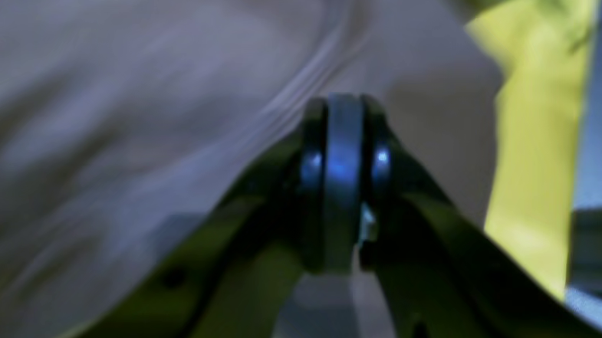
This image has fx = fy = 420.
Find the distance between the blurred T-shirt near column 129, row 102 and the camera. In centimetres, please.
19.2

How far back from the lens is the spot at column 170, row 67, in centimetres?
19.9

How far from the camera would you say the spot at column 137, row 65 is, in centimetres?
19.5

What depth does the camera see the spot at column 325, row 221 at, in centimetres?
9.8

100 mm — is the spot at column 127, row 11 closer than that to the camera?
No.

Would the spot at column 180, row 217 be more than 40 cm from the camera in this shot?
No.

